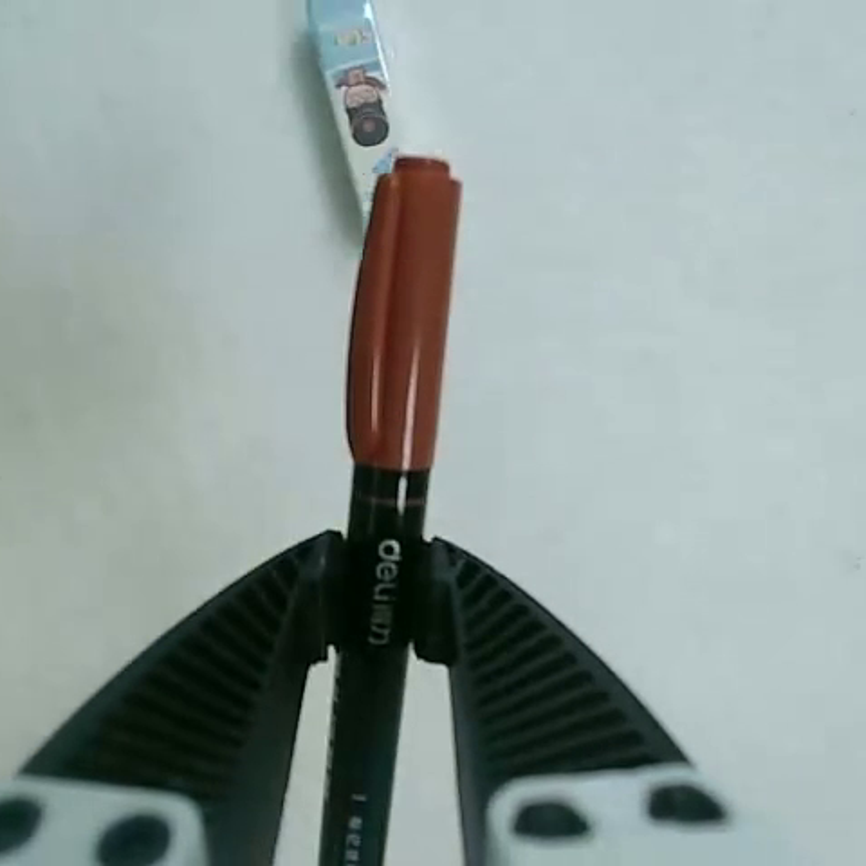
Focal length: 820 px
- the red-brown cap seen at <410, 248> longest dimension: 0.046m.
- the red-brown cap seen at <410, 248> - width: 0.014m.
